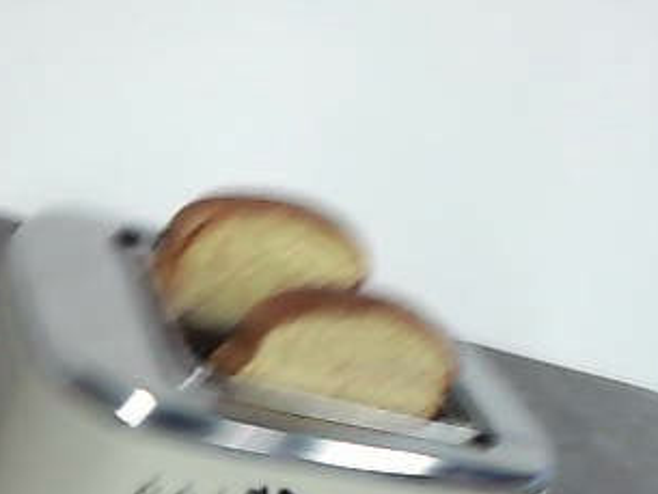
[request] Say which is nearer to the lens: the spot at x=201, y=98 or the spot at x=322, y=395.
[reply] The spot at x=322, y=395
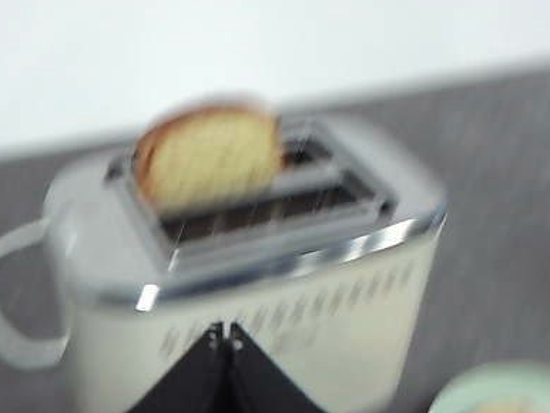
[request] Say which is nearer to the lens: the toaster seen at x=242, y=285 or the spot at x=382, y=29.
[reply] The toaster seen at x=242, y=285
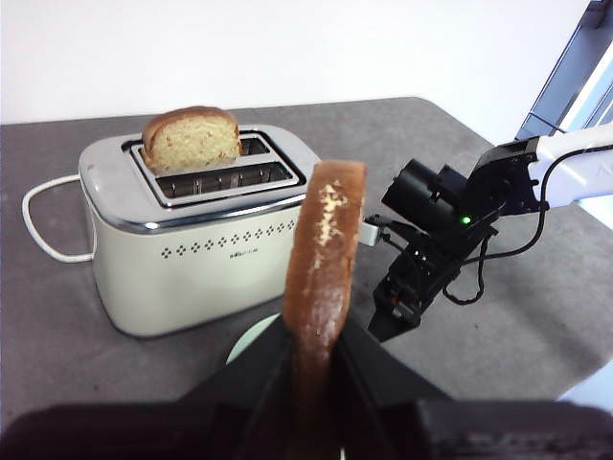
[request] Say which is nearer to the lens: the spot at x=232, y=386 or the spot at x=6, y=271.
[reply] The spot at x=232, y=386
